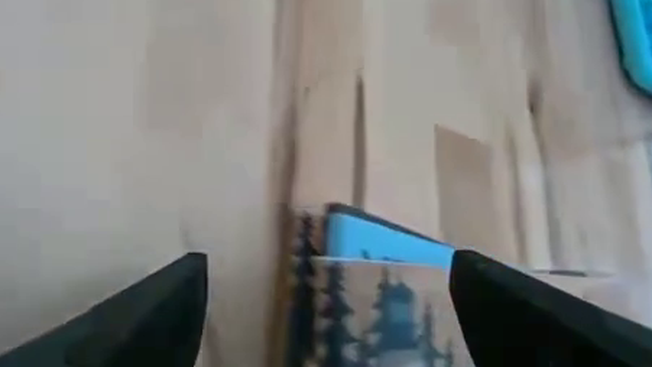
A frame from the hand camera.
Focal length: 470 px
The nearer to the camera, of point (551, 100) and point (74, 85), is point (74, 85).
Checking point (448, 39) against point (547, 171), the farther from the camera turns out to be point (547, 171).
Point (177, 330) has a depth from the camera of 3.2 inches.
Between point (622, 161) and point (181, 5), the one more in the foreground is point (181, 5).
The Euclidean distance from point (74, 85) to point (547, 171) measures 9.6 inches.
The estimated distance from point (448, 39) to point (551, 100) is 4.0 inches.
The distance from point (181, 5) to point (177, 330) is 4.0 inches.
